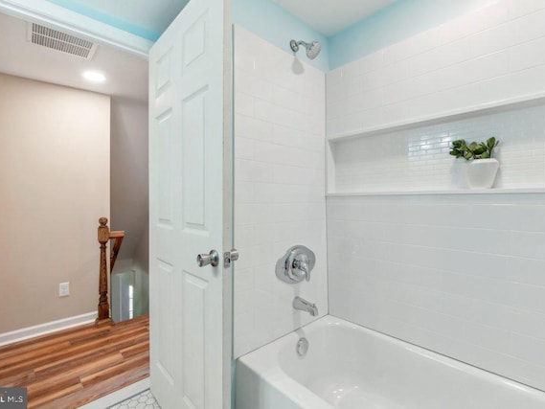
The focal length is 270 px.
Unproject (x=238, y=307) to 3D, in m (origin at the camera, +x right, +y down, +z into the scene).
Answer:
(-0.18, 0.54, 1.42)

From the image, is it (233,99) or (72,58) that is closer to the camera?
(233,99)

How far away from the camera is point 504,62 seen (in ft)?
4.25

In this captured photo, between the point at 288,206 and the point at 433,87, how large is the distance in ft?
3.36

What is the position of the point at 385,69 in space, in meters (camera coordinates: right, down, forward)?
(0.69, -0.82, 1.67)

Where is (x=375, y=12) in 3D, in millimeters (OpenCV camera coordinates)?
(664, -1231, 1765)

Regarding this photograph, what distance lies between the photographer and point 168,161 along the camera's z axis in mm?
1450

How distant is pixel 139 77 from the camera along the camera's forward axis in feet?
7.98

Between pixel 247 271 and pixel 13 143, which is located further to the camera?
pixel 13 143

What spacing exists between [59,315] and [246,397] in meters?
2.34

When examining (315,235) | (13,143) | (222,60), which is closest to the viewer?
(222,60)

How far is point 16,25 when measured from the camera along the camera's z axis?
1683mm

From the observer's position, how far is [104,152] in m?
2.84

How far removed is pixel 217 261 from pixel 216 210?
0.20 metres

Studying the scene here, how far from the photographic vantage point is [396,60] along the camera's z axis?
1628mm

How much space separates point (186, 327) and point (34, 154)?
2.40 meters

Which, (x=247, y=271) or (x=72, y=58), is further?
(x=72, y=58)

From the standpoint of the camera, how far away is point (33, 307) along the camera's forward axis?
2.49 meters

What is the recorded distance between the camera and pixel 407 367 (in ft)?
4.97

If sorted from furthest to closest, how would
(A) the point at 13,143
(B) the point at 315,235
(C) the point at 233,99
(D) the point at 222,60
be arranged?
(A) the point at 13,143
(B) the point at 315,235
(C) the point at 233,99
(D) the point at 222,60

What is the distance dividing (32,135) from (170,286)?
2240 millimetres

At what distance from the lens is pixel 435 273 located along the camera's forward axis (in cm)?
149

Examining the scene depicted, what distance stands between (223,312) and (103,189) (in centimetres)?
247
